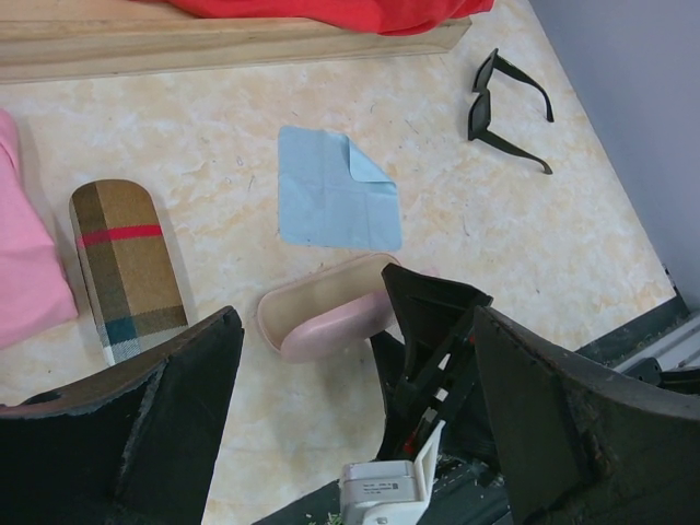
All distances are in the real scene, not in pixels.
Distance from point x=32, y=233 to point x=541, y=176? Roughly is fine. Roughly 60 centimetres.
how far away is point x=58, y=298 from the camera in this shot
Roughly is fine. Close to 30 centimetres.
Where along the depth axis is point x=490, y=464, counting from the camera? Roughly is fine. Close to 27 centimetres.
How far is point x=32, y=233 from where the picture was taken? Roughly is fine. Roughly 31 centimetres from the viewpoint.
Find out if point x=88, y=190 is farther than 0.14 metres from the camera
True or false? True
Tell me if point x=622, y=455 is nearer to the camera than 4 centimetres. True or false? False
